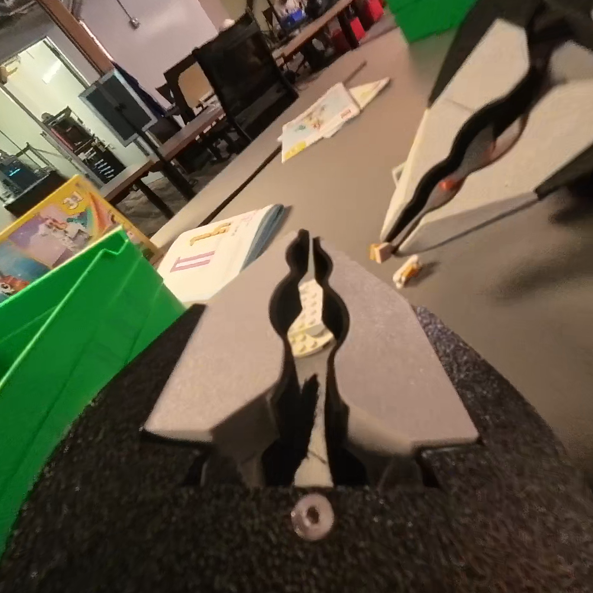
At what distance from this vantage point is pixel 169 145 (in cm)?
235.5

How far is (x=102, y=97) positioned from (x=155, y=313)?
6.827 feet

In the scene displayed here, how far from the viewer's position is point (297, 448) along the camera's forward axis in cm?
17.7

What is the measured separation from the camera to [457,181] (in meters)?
0.19

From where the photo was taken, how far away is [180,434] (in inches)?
2.62

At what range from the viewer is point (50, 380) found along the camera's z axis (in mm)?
176

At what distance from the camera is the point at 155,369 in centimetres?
7.9

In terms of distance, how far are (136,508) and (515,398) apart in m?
0.07

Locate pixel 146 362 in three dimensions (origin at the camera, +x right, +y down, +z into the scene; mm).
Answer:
(-34, 14, 81)

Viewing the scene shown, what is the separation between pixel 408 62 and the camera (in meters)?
0.49

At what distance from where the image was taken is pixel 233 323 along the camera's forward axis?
3.56 inches

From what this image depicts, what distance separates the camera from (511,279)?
17.1 cm

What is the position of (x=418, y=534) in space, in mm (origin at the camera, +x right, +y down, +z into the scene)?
(17, 33, 50)

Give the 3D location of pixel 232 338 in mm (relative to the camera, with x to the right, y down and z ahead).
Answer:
(-16, 10, 87)

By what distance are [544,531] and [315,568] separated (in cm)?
3.5

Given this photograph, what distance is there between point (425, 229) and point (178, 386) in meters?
0.13
